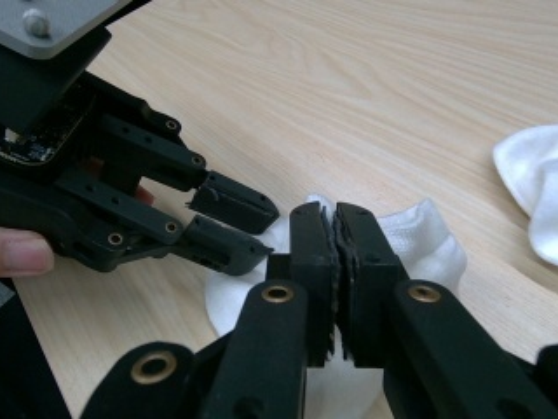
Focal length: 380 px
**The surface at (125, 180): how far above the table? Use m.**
0.047

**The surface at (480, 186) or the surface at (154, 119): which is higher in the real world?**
surface at (154, 119)

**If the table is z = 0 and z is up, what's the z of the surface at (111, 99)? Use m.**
0.076

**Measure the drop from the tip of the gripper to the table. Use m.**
0.073

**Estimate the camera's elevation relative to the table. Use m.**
0.169

